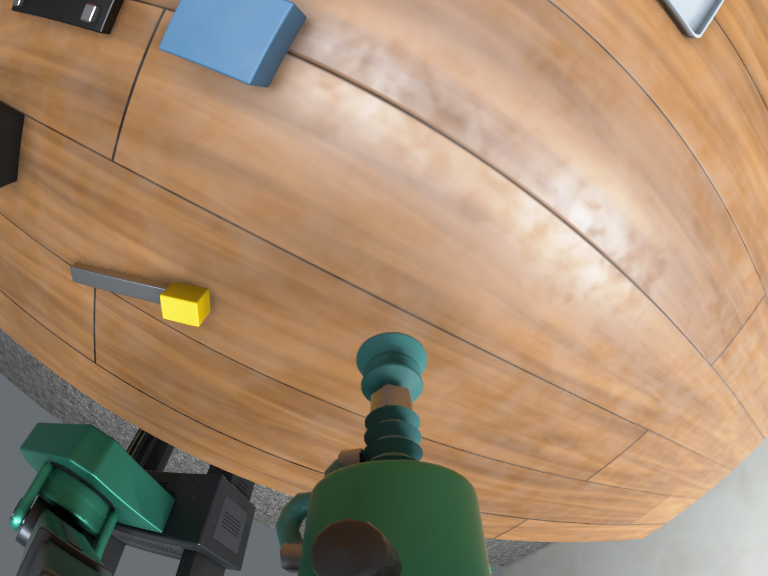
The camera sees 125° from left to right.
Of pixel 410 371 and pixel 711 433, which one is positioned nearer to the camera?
pixel 410 371

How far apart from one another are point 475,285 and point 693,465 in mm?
770

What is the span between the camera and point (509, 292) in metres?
0.296

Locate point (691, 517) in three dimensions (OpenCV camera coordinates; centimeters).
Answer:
(236.7, 176.7, 155.7)

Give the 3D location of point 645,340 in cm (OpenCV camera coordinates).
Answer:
(30.0, 6.0, 32.5)

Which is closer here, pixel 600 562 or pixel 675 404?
pixel 675 404

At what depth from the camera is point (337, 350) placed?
327 mm

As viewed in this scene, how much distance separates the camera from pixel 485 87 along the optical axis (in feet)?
0.712

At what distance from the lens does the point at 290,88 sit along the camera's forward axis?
0.717 feet

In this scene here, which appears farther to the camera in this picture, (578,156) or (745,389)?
(745,389)

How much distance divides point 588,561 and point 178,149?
378.7 centimetres

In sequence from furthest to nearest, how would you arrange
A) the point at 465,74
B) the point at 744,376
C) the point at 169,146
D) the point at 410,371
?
1. the point at 744,376
2. the point at 169,146
3. the point at 465,74
4. the point at 410,371

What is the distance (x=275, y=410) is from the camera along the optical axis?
0.371 m

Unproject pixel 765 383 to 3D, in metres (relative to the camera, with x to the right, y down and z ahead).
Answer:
(0.776, 0.194, 0.394)

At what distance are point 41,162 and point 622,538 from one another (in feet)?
4.781

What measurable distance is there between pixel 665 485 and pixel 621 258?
0.685m

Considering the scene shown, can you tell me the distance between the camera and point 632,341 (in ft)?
1.067

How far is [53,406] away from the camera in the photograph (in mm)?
1776

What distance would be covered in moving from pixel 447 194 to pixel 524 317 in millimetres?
138

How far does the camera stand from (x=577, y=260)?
0.280 metres

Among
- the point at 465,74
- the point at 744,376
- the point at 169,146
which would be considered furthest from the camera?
the point at 744,376

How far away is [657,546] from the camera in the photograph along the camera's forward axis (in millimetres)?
1666

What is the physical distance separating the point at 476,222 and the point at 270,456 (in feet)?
1.263
